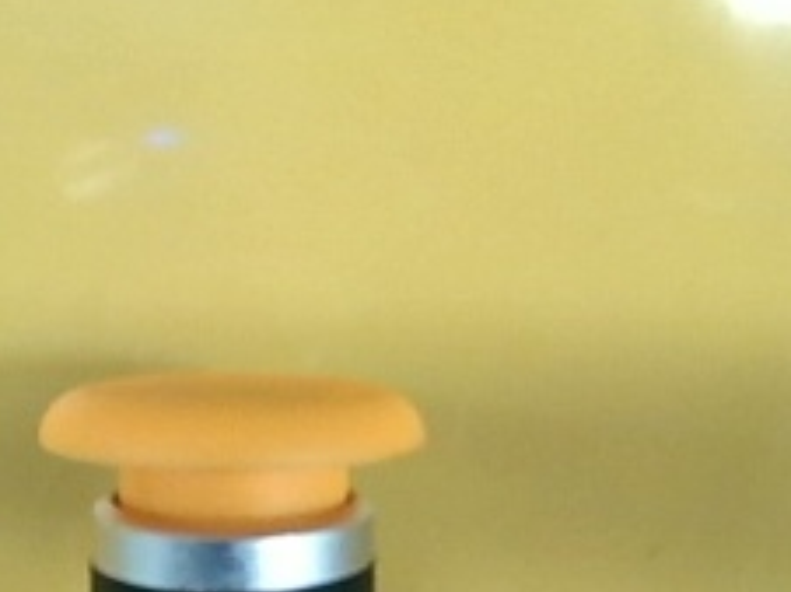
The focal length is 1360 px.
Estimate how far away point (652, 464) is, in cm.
18.9
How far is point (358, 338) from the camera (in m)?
0.181
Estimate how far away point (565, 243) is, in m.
0.180
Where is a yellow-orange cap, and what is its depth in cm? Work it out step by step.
Pixel: (215, 453)
Opposite edges: (57, 453), (404, 453)
Size in the image = 404 - 57 = 347 px
True size ≈ 3.7 cm
Depth = focal length × true size / size in the image = 1360 × 3.7 / 347 = 14.5 cm
